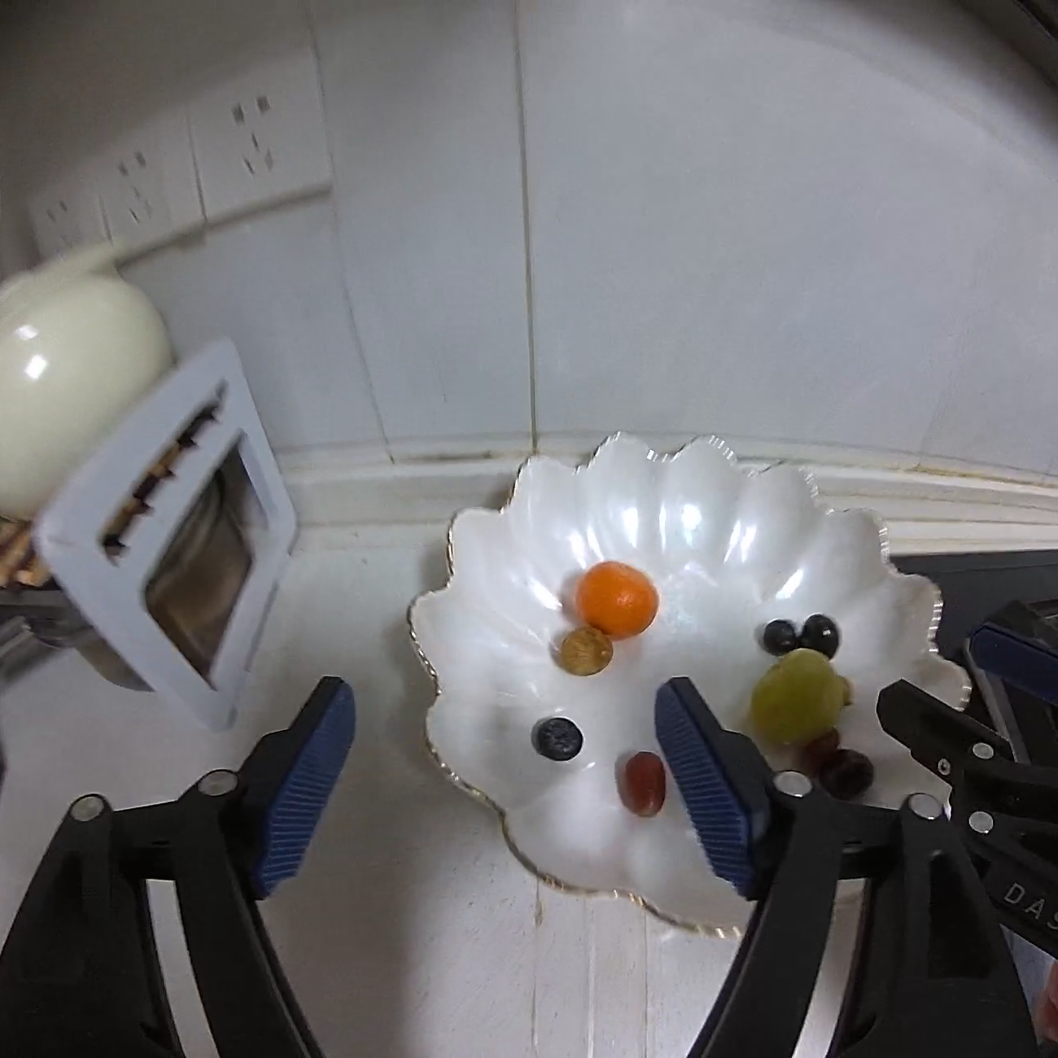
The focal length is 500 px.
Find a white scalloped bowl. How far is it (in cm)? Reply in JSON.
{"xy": [503, 570], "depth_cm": 26.9}
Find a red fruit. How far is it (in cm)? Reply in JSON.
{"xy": [643, 784], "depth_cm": 20.4}
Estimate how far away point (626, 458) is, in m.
0.306
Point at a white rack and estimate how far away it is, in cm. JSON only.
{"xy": [165, 538], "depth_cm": 20.3}
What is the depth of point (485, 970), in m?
0.163
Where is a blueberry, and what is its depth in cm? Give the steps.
Position in the image: (557, 739)
Endpoints: (531, 739), (583, 739)
Apparent size = 583 − 531 = 52 px
True size ≈ 2.5 cm
Distance = focal length × true size ÷ apparent size = 500 × 2.5 ÷ 52 = 24.0 cm
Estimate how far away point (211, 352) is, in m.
0.235
